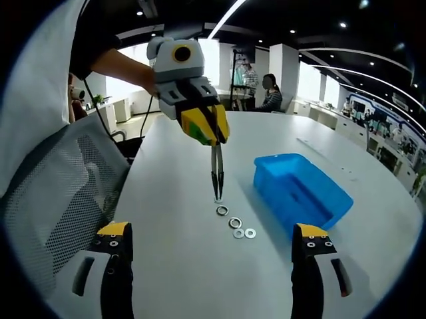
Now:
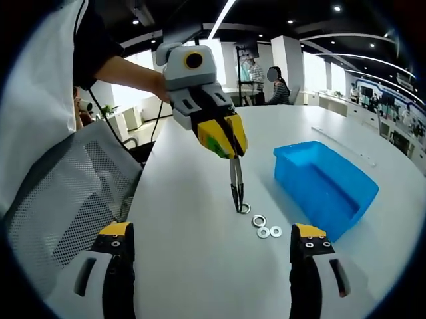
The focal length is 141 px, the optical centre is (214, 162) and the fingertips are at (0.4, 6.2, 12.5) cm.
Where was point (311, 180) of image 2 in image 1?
[288, 189]
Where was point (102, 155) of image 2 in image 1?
[92, 149]
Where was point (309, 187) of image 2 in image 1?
[283, 197]
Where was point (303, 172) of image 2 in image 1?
[281, 182]
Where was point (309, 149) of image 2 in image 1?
[289, 161]
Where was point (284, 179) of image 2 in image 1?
[262, 187]
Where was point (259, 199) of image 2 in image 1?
[237, 203]
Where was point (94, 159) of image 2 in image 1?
[84, 152]
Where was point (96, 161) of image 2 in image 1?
[86, 154]
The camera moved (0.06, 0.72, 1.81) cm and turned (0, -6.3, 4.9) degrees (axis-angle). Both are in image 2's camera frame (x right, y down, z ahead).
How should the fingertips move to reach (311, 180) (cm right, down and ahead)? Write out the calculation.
Match in image 1: (288, 189)
Lens distortion: too large to triangulate
Depth ≈ 14.0 cm
Right of the camera ≈ 11.7 cm
Down from the camera ≈ 2.2 cm
Offset = (right, down, depth) - fingertips = (11.7, 2.2, 14.0) - (0.4, 6.2, 12.5) = (11.3, -4.0, 1.5) cm
Between the fingers? no
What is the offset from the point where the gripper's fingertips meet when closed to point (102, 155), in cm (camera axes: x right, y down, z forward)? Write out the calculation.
Match in image 1: (92, 149)
Lens distortion: too large to triangulate
Depth ≈ 21.8 cm
Right of the camera ≈ -22.3 cm
Down from the camera ≈ -1.4 cm
Offset = (right, down, depth) - fingertips = (-22.3, -1.4, 21.8) - (0.4, 6.2, 12.5) = (-22.7, -7.6, 9.3) cm
Between the fingers? no
